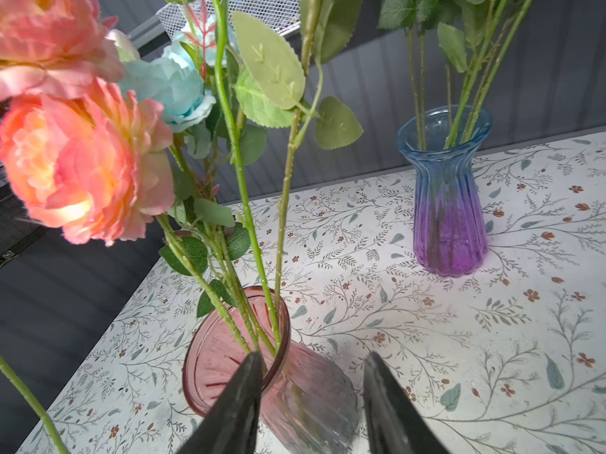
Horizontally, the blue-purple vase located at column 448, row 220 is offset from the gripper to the right.
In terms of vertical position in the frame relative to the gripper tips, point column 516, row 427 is further down.
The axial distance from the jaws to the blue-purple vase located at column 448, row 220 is 24 centimeters.
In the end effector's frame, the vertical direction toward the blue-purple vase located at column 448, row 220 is down.
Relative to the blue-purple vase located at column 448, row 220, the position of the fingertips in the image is lower.
